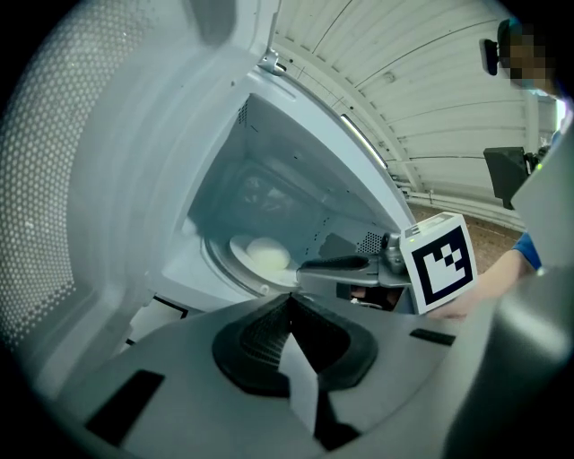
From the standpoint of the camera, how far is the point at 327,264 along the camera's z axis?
18.0 centimetres

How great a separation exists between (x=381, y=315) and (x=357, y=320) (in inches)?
0.60

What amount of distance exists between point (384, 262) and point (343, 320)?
11.0cm

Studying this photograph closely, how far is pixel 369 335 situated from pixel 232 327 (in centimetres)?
6.6

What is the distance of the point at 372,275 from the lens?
12.5 cm

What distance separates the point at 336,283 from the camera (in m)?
0.137

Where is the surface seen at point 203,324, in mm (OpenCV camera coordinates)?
(-46, 51, 56)

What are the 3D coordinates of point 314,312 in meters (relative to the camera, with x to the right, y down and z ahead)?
(0.015, 0.052, 0.075)

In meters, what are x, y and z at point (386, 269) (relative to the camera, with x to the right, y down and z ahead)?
(0.105, 0.045, 0.126)

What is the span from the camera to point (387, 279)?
4.51 inches

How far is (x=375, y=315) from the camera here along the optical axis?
2.41 inches

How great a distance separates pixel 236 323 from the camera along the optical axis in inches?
2.37

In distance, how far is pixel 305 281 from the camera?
16.1cm

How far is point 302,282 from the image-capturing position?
6.47 inches

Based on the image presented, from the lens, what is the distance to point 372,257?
0.153m

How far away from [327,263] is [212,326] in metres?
0.158
